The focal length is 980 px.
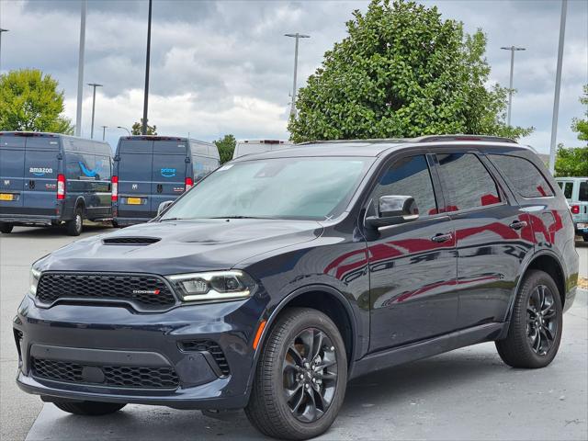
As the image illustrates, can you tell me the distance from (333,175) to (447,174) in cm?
101

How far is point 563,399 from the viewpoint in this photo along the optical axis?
6.59 m

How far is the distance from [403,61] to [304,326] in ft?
48.7

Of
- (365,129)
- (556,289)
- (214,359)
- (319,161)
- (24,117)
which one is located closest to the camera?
(214,359)

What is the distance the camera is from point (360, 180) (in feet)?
20.1

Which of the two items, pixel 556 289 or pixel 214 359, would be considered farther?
pixel 556 289

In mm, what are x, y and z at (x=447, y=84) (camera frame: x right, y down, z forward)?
(3073, -2725, 19625)

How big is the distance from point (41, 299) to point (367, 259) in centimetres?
187

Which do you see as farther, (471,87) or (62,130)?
(62,130)

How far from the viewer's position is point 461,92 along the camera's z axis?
19.8 metres

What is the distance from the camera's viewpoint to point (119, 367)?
503cm

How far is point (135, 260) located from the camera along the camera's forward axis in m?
5.05

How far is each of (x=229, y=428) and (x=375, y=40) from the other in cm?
1504

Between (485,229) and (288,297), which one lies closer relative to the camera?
(288,297)

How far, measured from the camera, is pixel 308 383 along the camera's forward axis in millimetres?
5379

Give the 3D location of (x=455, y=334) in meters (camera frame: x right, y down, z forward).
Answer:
(1.08, 0.77, 6.60)

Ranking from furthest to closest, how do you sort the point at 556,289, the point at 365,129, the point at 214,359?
the point at 365,129
the point at 556,289
the point at 214,359

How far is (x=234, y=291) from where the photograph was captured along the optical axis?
4.99 metres

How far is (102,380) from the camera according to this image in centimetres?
508

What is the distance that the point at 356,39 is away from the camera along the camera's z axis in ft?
66.3

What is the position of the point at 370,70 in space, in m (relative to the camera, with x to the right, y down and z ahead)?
(1.52, -2.99, 19.53)

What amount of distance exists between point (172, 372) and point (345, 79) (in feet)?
49.1

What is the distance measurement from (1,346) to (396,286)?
4090 millimetres
